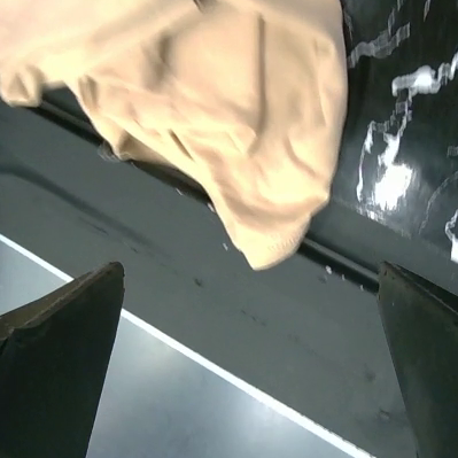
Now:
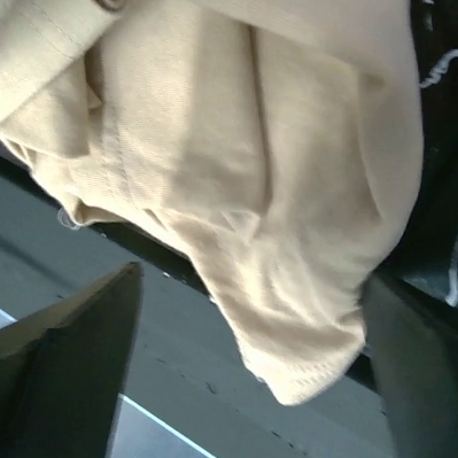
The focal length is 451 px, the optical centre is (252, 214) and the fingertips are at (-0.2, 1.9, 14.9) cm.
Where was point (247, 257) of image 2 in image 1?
[242, 166]
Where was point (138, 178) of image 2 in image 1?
[182, 110]
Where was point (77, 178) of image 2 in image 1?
[139, 109]
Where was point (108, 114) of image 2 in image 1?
[168, 72]
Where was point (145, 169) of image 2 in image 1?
[187, 105]
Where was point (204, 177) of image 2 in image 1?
[226, 109]
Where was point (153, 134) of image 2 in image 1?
[196, 85]
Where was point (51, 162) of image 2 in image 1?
[123, 98]
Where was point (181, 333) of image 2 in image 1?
[182, 239]
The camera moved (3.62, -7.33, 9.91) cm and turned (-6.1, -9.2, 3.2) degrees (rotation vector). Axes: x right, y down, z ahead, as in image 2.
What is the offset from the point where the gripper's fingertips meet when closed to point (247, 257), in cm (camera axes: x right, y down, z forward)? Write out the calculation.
Same point in image 1: (242, 166)
Lens distortion: small
With the camera's turn undone = (242, 166) rotated by (6.1, 9.2, -3.2) degrees = (311, 115)
Parallax in y = 115 - 257 = -142 px
Pixels from centre = 115 - 214 = -99 px
Depth = (focal length * move down - pixels from centre * move ahead) / parallax = (451 * (-7.33) - (-99) * 9.91) / (-142) = (-3305.83 - (-981.09)) / (-142) = -2324.74 / (-142) = 16.4 cm
Right of the camera = (x - centre x) * depth / focal length = (247 - 252) * 16.4 / 451 = -0.2 cm
Down from the camera = (y - centre y) * depth / focal length = (257 - 214) * 16.4 / 451 = 1.6 cm
From the fingertips = (right, down, depth) - fingertips = (-0.2, 1.6, 16.4) - (-0.2, 1.9, 14.9) = (0.0, -0.3, 1.5) cm
Between the fingers? maybe
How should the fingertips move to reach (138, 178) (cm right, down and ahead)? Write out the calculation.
Same point in image 1: (182, 110)
Lens distortion: small
With the camera's turn undone = (182, 110) rotated by (6.1, 9.2, -3.2) degrees = (247, 62)
Parallax in y = 62 - 178 = -116 px
Pixels from centre = 62 - 214 = -152 px
Depth = (focal length * move down - pixels from centre * move ahead) / parallax = (451 * (-7.33) - (-152) * 9.91) / (-116) = (-3305.83 - (-1506.32)) / (-116) = -1799.51 / (-116) = 15.5 cm
Right of the camera = (x - centre x) * depth / focal length = (138 - 252) * 15.5 / 451 = -3.9 cm
Down from the camera = (y - centre y) * depth / focal length = (178 - 214) * 15.5 / 451 = -1.2 cm
From the fingertips = (right, down, depth) - fingertips = (-3.9, -1.2, 15.5) - (-0.2, 1.9, 14.9) = (-3.7, -3.1, 0.6) cm
Between the fingers? no
